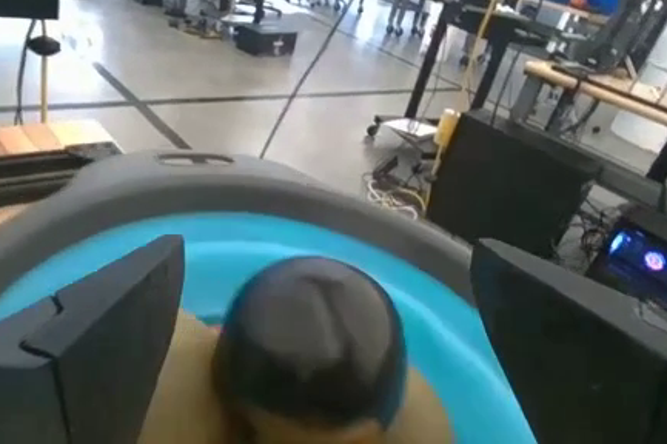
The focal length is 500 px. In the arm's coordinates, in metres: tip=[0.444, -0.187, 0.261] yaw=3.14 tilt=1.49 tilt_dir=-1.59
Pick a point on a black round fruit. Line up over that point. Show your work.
Black round fruit: at (308, 321)
Spot straight below the gripper: (303, 359)
Error right in the image ≈ 0.000 m
Error up in the image ≈ 0.009 m
Image right, in the arm's axes = (cos(yaw), sin(yaw)) = (cos(3.14), sin(3.14)) = (-1.000, 0.002)
Image up, in the arm's axes = (-sin(yaw), cos(yaw)) = (-0.002, -1.000)
Move = error right * image right + error up * image up = 0.000 * (-1.000, 0.002) + 0.009 * (-0.002, -1.000) = (0.000, -0.009) m
New position = tip + move = (0.444, -0.187) + (0.000, -0.009) = (0.444, -0.196) m
Length of the move = sqrt(0.000^2 + (-0.009)^2) = 0.009 m
Lined up already (within 0.02 m)? 0.009 < 0.02, so yes
